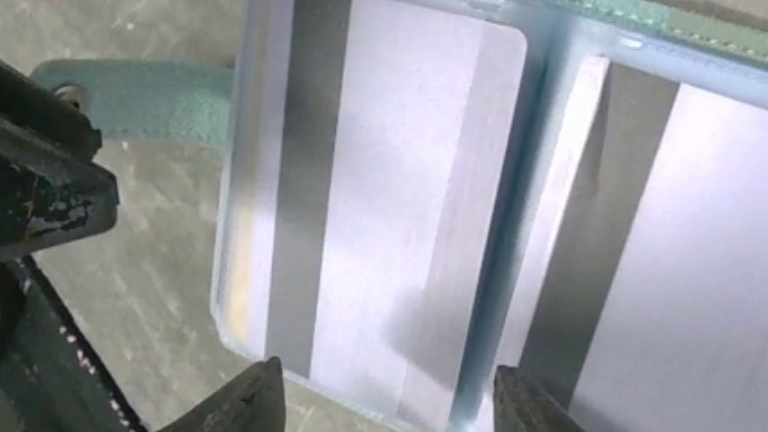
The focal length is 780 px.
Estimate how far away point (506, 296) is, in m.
0.152
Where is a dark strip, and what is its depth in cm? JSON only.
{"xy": [637, 92], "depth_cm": 13.0}
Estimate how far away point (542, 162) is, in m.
0.141
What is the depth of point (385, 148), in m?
0.151
